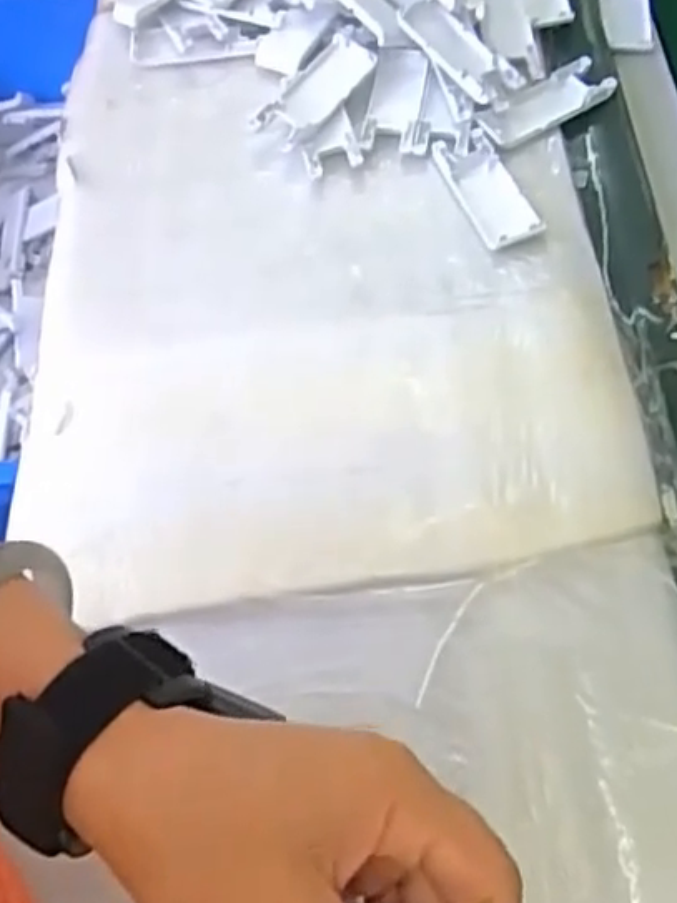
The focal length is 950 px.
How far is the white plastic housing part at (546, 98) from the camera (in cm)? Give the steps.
Opposite edges: (491, 141), (613, 77)
Actual size ≈ 10.2 cm
Size in the image = √((613 - 491)² + (141 - 77)²) = 138 px
Depth = focal length × actual size / size in the image = 950 × 10.2 / 138 = 70.2 cm
